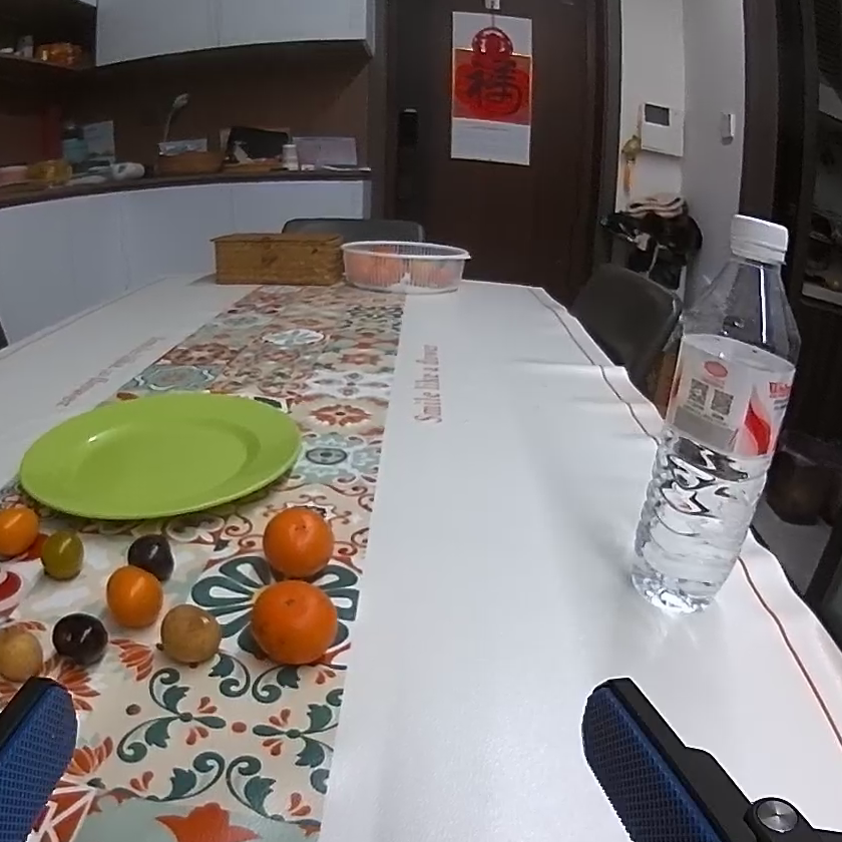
So how far is the smaller orange fruit at (133,595) from the dark fruit at (78,637)? Around 3.7cm
Please check if the small orange fruit at (296,618)'s width goes beyond 1.7cm. Yes
Need depth of the smaller orange fruit at (133,595) from the camera. Around 29.7cm
Please tell me the depth of the green plate as seen from the camera. Around 47.9cm
